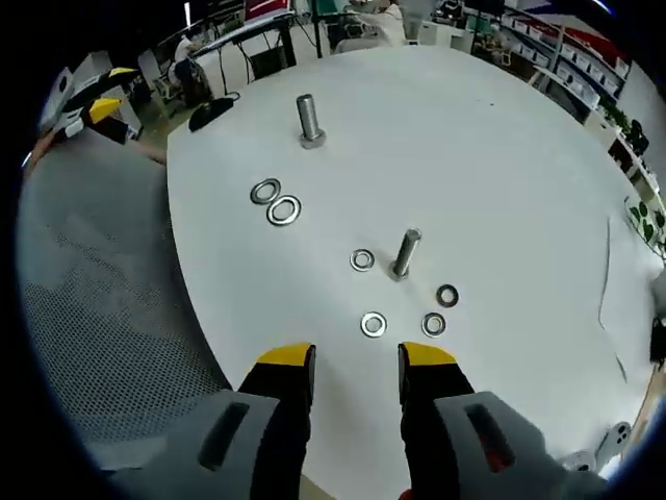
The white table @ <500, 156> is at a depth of 234 millimetres.
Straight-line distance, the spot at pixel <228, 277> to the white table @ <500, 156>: 361 millimetres.
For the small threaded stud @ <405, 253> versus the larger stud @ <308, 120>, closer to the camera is the small threaded stud.
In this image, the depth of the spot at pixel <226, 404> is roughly 50 millimetres.
